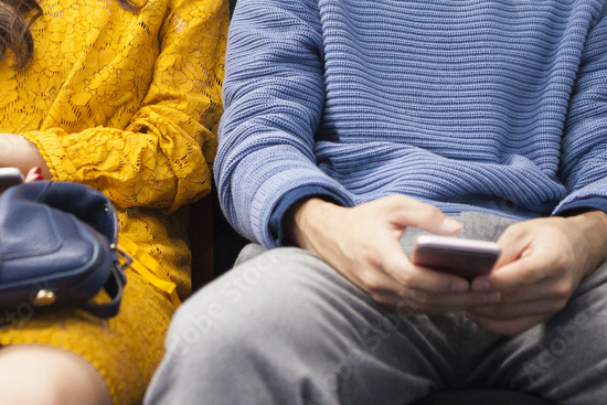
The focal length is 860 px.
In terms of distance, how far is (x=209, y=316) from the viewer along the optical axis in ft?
2.95

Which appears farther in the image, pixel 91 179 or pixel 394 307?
pixel 91 179

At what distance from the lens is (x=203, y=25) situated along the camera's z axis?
1.45 metres

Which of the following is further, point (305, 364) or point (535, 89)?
point (535, 89)

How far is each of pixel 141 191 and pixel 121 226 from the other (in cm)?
6

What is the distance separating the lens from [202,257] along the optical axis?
160 cm

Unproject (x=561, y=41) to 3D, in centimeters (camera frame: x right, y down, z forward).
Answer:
(41, -26, 137)

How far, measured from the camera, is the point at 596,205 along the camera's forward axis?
3.85ft

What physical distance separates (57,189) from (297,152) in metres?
0.32

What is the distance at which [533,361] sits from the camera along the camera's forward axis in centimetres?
108

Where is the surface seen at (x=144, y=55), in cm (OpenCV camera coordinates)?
(-26, -24, 141)

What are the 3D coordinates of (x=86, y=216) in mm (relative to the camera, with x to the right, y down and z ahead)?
(-269, 18, 1062)

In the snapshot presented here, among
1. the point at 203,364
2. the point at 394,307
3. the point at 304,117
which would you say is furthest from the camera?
the point at 304,117

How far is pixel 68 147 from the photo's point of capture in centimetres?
125

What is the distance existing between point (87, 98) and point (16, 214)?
44 cm

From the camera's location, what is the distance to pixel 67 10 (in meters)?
1.41

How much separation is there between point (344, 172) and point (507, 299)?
354 millimetres

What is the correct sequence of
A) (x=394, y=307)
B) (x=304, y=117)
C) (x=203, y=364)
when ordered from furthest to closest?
1. (x=304, y=117)
2. (x=394, y=307)
3. (x=203, y=364)

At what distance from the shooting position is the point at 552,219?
3.56 ft

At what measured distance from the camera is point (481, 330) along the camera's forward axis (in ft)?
3.57

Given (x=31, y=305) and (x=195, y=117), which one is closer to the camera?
(x=31, y=305)

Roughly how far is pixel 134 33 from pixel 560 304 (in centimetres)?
80

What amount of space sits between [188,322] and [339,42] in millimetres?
557
